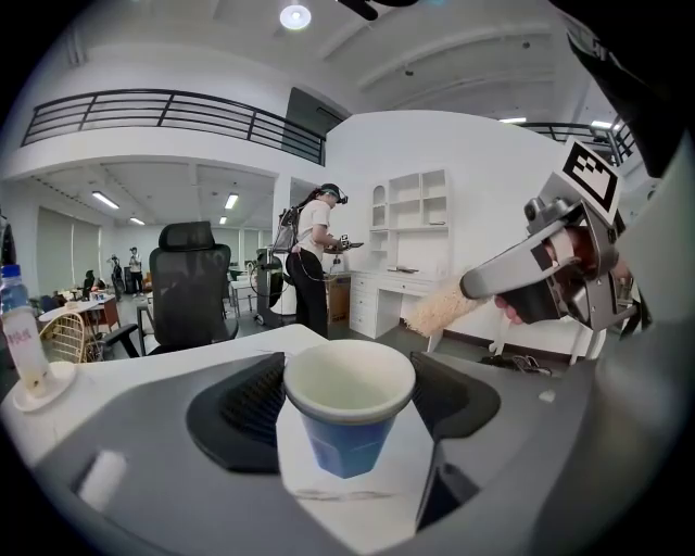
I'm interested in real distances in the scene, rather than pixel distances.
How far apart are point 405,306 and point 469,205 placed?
4.850 ft

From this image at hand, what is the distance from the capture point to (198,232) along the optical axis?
75.2cm

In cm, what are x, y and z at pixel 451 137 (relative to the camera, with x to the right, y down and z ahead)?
(130.7, -172.0, 146.4)

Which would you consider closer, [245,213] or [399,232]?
[399,232]

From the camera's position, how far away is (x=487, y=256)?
4.609 feet

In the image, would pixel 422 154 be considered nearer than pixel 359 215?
Yes

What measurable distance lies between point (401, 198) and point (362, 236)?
2.714 ft

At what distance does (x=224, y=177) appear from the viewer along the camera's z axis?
100.90 inches

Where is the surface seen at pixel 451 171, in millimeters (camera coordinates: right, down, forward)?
(1248, -1241, 1556)

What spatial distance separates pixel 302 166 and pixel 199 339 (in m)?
3.150

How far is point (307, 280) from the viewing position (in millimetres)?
1201

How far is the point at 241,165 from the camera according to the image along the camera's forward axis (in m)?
2.018

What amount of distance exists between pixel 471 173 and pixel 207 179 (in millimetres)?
4444

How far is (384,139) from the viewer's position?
6.866 ft

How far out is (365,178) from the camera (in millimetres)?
2415

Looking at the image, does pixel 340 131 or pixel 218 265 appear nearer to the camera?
pixel 218 265

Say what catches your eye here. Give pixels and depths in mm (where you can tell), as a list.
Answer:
- person (317, 260): 1250 mm
- cup (349, 434)

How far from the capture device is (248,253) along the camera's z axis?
515.5 centimetres
